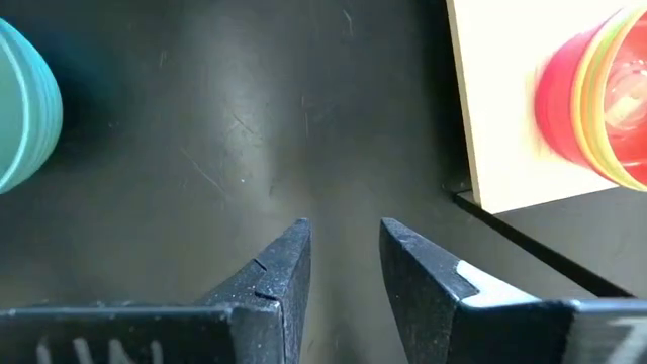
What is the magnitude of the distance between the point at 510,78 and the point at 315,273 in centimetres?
23.0

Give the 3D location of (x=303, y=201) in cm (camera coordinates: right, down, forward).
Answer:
(-1.6, 1.7, 29.6)

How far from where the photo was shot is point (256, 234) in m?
0.30

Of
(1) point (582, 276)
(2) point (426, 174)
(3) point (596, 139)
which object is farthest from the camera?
(2) point (426, 174)

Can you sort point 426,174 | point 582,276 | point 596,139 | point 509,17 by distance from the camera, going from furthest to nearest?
1. point 426,174
2. point 509,17
3. point 596,139
4. point 582,276

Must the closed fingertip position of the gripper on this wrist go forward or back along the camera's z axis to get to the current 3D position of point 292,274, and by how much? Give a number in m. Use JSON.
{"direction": "back", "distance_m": 0.040}

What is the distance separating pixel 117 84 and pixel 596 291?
0.34 meters

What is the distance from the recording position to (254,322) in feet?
0.15

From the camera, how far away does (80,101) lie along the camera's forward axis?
272 millimetres

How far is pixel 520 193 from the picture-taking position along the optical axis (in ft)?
0.85

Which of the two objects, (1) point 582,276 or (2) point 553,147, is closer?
(1) point 582,276

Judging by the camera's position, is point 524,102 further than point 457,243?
No

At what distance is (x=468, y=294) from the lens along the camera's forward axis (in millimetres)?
60

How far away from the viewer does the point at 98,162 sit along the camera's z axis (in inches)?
11.08

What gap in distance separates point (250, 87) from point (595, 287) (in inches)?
10.14

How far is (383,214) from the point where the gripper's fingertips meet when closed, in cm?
20.0

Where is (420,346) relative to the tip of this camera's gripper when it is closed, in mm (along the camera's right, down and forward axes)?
(12, 19, -33)

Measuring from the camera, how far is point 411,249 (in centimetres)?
8.2

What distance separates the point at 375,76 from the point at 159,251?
0.812ft

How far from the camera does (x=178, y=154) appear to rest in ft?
0.93

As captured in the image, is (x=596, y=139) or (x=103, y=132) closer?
(x=596, y=139)

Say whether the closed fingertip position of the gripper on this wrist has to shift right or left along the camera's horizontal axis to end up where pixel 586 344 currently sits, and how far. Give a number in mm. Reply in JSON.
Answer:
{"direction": "right", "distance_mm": 19}

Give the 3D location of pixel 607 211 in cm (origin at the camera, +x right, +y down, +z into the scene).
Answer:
(27.2, 2.8, 31.0)

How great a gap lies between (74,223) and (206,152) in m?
0.14

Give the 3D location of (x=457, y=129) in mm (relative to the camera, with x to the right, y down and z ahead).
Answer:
(121, -47, 292)

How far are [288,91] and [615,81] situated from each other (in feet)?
0.77

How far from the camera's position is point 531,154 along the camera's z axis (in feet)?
0.84
